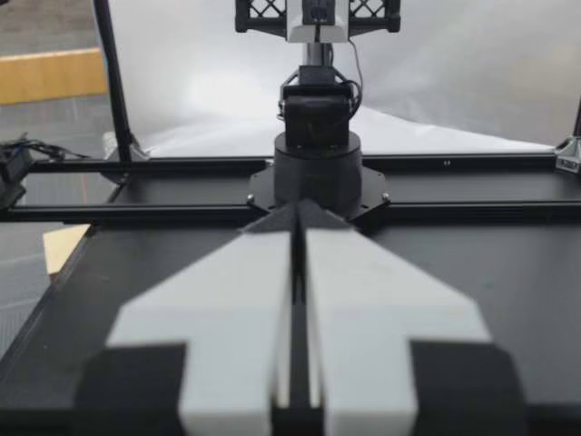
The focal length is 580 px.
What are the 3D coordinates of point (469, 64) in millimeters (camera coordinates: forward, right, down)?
(1047, 330, -295)

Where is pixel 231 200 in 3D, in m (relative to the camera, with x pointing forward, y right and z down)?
(0.875, -0.084, -0.040)

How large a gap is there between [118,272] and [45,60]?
8.122 feet

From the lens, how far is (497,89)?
1.06m

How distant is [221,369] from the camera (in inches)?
2.38

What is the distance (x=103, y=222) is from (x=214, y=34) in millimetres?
402

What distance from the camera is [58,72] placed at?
2.83 meters

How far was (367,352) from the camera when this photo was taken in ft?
0.20

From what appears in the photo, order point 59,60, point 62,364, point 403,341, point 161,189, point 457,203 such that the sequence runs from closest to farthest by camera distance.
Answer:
1. point 403,341
2. point 62,364
3. point 457,203
4. point 161,189
5. point 59,60

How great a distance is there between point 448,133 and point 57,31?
256.2 centimetres

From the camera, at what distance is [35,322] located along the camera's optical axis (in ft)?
2.00

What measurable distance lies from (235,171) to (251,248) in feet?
2.92

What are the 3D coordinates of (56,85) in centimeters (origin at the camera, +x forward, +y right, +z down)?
(286.0, -114.4, -69.7)

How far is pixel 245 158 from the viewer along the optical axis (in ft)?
3.20

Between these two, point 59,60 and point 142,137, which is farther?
point 59,60

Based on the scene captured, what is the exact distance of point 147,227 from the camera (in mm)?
792

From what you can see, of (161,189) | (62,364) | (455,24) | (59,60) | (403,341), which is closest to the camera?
(403,341)

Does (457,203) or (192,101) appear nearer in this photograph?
(457,203)

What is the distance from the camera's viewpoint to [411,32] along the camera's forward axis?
40.78 inches

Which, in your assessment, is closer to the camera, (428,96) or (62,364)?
(62,364)

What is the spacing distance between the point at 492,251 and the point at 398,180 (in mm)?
246

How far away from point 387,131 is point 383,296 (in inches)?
42.00

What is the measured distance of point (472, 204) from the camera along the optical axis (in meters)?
0.79
